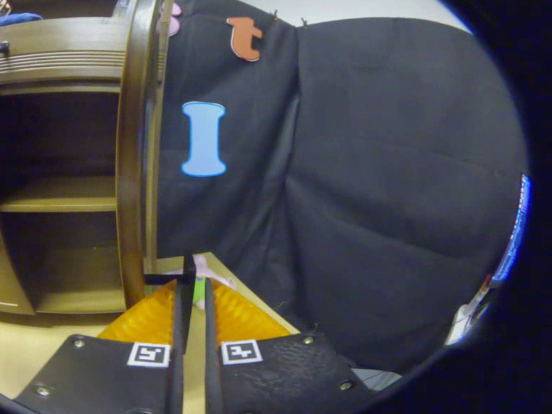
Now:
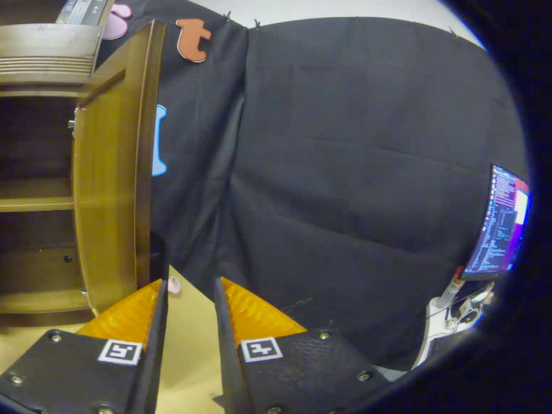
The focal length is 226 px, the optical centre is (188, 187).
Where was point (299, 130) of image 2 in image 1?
[355, 132]
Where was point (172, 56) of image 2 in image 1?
[227, 55]
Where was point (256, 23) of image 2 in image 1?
[303, 22]
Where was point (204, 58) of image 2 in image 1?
[257, 57]
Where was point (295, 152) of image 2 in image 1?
[351, 154]
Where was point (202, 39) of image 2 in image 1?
[254, 38]
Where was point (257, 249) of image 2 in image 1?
[309, 252]
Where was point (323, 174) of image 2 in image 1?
[377, 177]
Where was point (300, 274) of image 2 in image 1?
[349, 278]
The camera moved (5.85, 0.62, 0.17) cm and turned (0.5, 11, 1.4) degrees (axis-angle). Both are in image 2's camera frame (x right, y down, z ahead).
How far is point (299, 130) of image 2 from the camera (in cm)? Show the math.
Same point in image 1: (355, 132)
Lens distortion: too large to triangulate
Depth by eye ≈ 76.9 cm
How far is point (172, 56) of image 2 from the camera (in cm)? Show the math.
Same point in image 1: (227, 55)
Lens distortion: too large to triangulate
Depth by eye ≈ 81.0 cm
